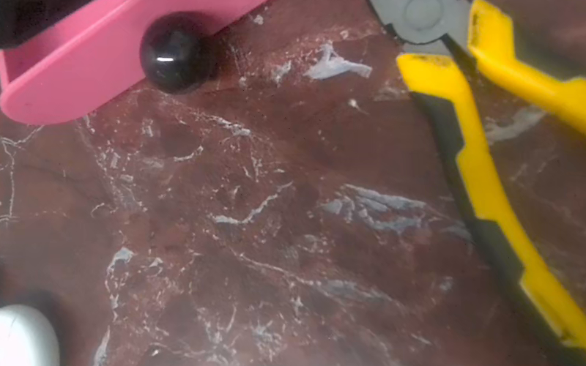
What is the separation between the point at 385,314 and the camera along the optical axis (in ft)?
0.586

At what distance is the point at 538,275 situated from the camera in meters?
0.150

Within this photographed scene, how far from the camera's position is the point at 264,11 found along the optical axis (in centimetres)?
21.0

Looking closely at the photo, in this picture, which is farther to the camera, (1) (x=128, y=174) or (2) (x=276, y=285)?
(1) (x=128, y=174)

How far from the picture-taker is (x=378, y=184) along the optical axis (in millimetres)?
185

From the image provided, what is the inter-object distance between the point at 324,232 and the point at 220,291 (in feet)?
0.160

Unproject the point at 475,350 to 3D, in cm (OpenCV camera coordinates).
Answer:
(5.5, 4.8, 16.8)

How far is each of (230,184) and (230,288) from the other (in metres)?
0.039

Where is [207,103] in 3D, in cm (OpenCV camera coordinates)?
(-3.9, -3.3, 21.6)

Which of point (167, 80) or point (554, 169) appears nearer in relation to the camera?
point (554, 169)

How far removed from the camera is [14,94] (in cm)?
19.9

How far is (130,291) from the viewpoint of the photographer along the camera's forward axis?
8.60 inches

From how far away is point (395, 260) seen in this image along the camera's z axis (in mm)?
180

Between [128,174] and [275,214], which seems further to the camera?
[128,174]

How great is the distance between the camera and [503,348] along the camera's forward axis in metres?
0.166

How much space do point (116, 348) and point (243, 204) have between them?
0.278 ft

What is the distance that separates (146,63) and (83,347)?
127 millimetres

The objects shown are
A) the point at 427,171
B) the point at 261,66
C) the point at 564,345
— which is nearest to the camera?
the point at 564,345

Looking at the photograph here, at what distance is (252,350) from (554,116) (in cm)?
12.8

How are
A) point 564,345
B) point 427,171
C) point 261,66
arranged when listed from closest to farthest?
point 564,345 → point 427,171 → point 261,66

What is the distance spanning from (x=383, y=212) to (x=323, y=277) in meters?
0.031

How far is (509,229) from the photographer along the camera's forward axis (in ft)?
0.503

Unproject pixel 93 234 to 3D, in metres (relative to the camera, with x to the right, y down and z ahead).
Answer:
(-0.097, 0.023, 0.231)
